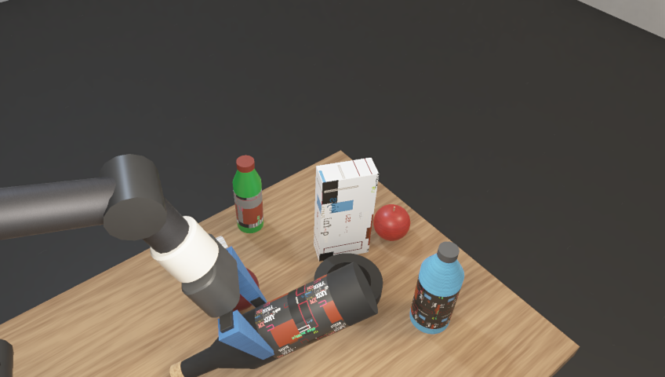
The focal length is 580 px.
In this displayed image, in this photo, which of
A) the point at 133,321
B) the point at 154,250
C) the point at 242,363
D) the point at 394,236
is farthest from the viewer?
the point at 394,236

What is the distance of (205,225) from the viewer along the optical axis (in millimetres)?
1069

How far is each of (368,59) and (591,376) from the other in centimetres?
163.0

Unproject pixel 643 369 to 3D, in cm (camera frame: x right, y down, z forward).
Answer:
(85.2, 49.5, 158.2)

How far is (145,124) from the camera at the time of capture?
223.9 cm

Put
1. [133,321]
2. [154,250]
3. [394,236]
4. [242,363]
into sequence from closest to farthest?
[154,250] → [242,363] → [133,321] → [394,236]

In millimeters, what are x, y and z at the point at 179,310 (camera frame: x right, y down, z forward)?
(-249, 198, 938)

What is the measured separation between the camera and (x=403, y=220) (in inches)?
40.39

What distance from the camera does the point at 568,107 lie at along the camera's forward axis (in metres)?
2.438

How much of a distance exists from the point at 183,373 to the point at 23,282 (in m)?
1.135

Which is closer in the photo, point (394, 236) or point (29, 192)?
point (29, 192)

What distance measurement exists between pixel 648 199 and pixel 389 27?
1425 mm

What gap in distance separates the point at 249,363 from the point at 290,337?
0.227 feet

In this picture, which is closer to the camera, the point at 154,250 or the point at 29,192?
the point at 29,192

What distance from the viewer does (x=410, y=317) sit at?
0.943m

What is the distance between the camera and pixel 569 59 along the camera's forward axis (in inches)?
106.96

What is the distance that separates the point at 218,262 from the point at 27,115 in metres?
1.917

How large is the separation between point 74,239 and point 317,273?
115.8cm

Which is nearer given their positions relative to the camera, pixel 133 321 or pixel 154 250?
pixel 154 250

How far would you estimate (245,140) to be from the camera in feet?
7.213

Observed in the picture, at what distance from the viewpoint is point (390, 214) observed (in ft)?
3.368

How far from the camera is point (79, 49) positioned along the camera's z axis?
2.598 meters

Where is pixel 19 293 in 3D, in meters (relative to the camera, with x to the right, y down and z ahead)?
(-0.904, 0.303, 1.670)
